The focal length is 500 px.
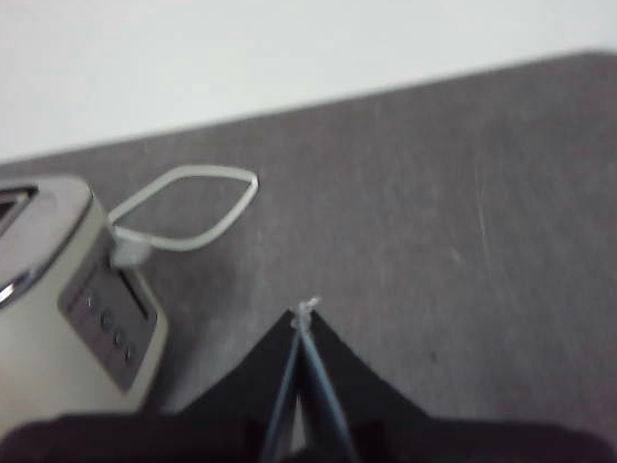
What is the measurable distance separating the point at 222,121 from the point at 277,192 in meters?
0.256

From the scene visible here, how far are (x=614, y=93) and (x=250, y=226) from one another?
1.651 feet

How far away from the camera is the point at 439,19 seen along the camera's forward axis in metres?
0.733

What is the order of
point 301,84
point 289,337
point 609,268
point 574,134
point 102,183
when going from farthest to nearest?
point 301,84 > point 102,183 > point 574,134 > point 609,268 > point 289,337

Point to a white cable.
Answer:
[193, 209]

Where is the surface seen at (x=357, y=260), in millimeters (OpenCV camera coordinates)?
(50, 30, 511)

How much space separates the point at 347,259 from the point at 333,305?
0.061 metres

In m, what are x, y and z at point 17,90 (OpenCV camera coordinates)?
(-0.461, -0.224, 0.791)

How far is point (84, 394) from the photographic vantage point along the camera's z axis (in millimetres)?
344

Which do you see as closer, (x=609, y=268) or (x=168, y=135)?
(x=609, y=268)

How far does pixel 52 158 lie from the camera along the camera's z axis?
0.844 meters

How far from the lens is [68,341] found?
0.324 m

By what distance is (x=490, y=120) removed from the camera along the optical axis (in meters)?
0.666

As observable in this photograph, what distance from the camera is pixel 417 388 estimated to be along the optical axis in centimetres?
39.1

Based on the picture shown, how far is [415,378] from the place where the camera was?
0.397 metres

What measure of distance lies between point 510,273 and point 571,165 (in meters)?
0.184

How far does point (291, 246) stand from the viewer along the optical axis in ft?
1.800

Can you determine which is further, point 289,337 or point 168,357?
point 168,357
